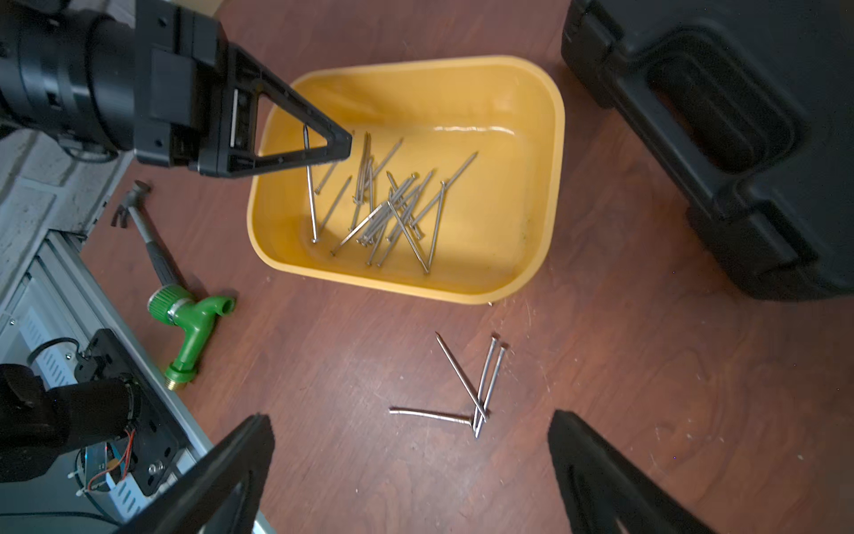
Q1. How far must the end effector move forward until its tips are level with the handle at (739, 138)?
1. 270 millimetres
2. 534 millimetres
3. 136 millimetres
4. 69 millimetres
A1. 3

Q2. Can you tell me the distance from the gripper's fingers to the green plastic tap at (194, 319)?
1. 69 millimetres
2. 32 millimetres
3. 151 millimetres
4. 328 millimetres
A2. 4

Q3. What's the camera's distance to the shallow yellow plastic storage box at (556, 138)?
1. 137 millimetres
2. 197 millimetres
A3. 2

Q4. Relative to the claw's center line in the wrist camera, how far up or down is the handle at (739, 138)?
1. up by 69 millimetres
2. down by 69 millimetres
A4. 1

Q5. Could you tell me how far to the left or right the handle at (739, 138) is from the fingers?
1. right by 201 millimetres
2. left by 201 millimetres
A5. 1

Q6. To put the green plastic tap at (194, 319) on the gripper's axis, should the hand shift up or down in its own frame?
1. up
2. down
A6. 2

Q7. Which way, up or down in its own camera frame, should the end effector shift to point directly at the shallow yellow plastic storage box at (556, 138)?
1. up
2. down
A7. 1

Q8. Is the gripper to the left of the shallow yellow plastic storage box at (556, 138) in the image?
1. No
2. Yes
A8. 2

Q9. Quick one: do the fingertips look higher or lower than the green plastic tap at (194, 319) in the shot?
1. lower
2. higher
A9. 1

